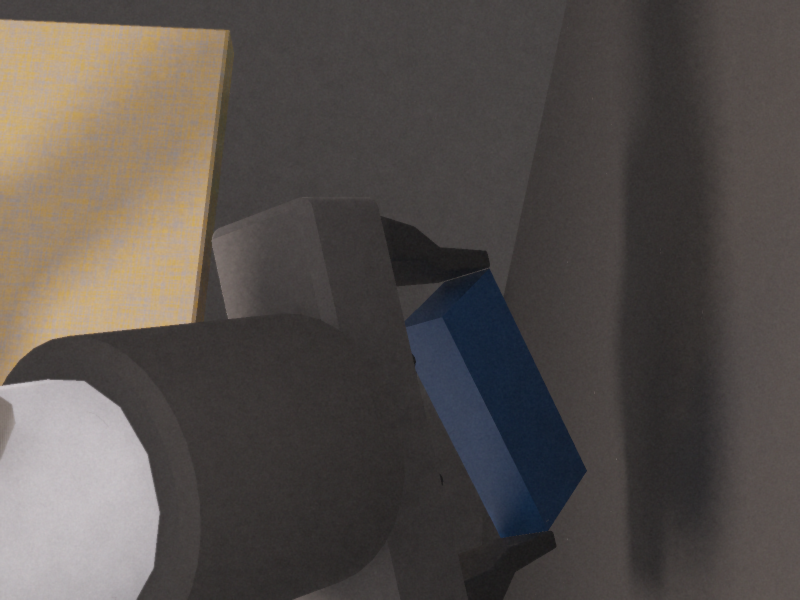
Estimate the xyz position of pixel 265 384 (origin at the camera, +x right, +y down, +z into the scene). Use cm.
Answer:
(-3.0, 1.9, 29.5)

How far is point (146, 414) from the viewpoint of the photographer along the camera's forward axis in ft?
0.887

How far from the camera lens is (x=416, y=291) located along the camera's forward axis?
1414mm

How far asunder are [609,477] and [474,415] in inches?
5.22

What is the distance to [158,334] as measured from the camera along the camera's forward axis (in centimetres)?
29.5

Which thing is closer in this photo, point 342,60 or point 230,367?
point 230,367

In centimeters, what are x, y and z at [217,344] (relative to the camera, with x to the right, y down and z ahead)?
(-4.1, 1.0, 29.8)

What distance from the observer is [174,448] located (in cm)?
26.8

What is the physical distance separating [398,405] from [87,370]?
9.9 centimetres

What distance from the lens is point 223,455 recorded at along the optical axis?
275 millimetres

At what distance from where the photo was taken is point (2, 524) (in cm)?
24.0

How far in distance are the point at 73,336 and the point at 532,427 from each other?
7.02 inches

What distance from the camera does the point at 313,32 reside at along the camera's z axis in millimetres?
1538

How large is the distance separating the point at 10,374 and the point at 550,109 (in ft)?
1.901

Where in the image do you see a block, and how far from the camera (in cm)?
(494,404), 40.7 cm

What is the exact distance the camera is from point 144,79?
775 millimetres

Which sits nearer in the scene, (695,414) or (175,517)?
(175,517)
